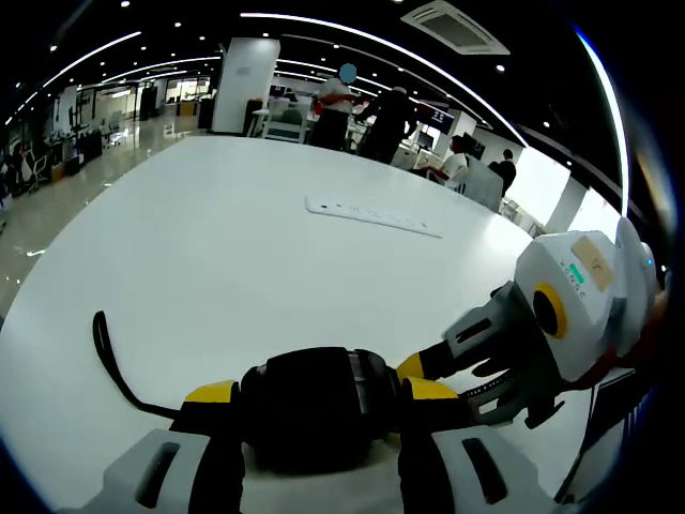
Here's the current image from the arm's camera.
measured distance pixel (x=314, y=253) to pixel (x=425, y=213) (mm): 379
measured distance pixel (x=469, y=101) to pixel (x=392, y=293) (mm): 6985
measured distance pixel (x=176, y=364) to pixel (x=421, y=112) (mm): 4200
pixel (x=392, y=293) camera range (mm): 262
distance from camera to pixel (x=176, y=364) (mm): 133
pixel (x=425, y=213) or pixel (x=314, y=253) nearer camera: pixel (x=314, y=253)
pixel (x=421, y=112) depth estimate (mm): 2909
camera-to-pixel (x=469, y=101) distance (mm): 3993
